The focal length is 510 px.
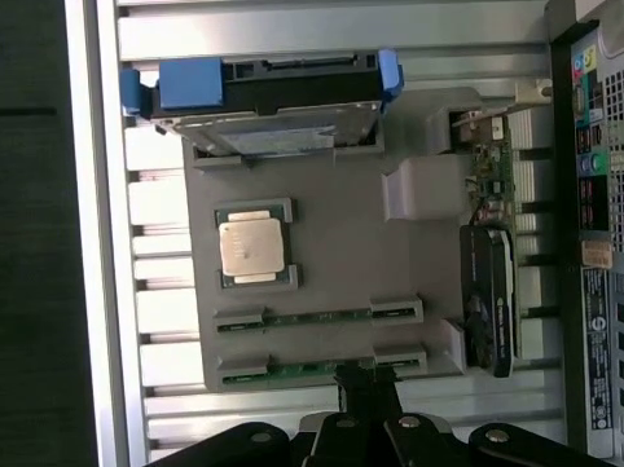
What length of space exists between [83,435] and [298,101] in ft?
4.295

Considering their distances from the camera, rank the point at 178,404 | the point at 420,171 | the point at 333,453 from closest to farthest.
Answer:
the point at 333,453 → the point at 420,171 → the point at 178,404

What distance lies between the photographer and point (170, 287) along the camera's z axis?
15.14 inches

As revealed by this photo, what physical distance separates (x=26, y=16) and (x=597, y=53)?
1340mm

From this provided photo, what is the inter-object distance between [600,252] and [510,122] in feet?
0.376

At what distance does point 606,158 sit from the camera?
0.315 m

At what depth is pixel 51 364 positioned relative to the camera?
4.171ft

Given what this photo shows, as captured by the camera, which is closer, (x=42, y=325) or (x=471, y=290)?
(x=471, y=290)

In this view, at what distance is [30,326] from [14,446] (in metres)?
0.299

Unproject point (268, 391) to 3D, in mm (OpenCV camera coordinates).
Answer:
(-32, 117, 383)

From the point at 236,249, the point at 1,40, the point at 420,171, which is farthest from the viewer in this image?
the point at 1,40

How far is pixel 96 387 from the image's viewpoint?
0.389m

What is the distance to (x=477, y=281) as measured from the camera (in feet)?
1.037

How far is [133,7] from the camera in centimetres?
37.8

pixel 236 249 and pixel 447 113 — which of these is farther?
pixel 236 249

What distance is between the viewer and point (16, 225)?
4.145ft

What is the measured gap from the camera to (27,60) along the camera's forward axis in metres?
1.253

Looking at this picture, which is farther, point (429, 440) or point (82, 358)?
point (82, 358)

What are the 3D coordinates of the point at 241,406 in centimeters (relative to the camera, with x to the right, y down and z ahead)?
(-5.2, 12.9, 38.5)

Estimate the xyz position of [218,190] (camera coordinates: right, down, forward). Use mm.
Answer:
(-67, -31, 370)

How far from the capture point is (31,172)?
1259 mm

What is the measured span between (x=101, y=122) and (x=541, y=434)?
406mm

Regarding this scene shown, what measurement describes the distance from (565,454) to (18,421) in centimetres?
147.1
